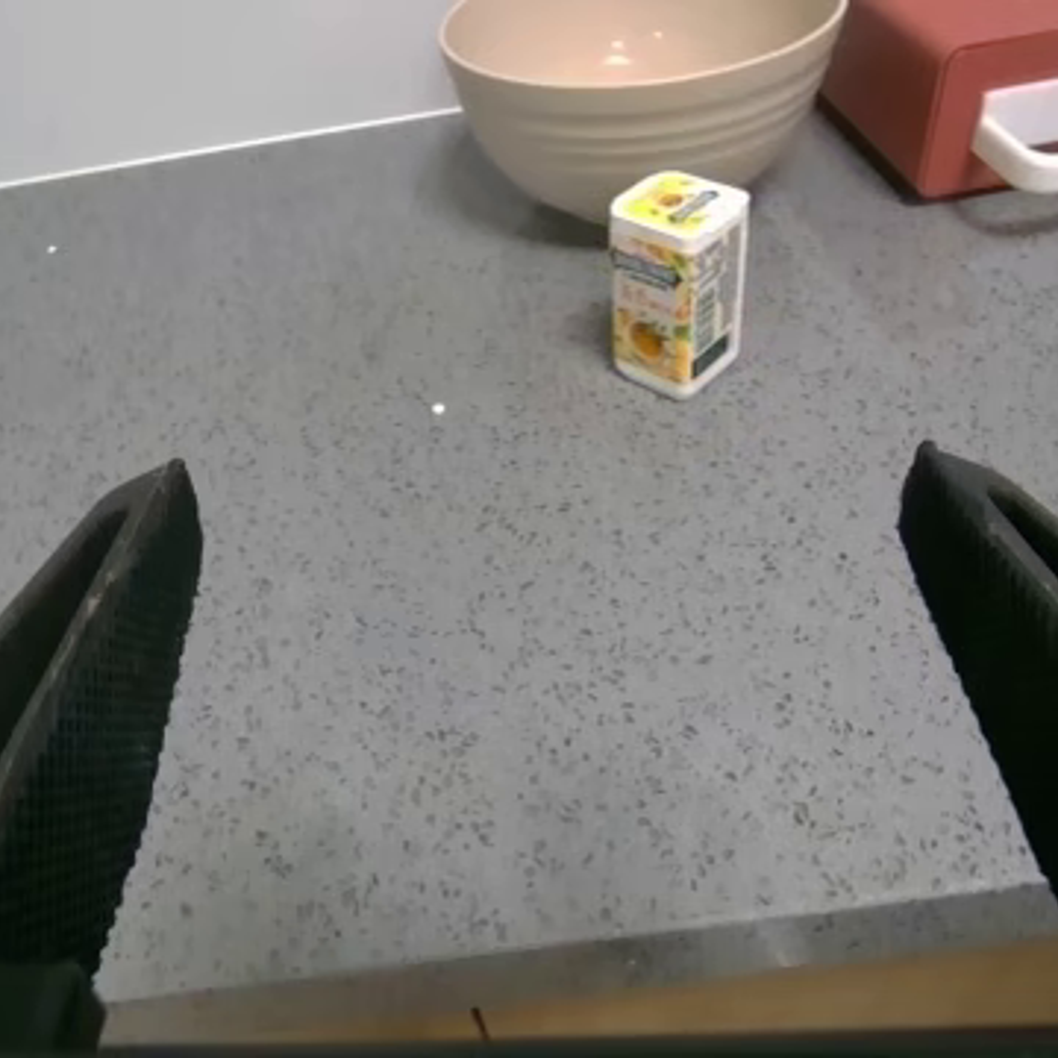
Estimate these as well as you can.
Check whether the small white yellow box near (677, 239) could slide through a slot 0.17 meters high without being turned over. yes
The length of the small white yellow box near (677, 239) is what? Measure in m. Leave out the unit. 0.088
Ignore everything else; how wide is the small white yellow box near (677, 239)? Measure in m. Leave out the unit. 0.051
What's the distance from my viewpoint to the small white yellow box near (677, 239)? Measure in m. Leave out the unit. 0.347
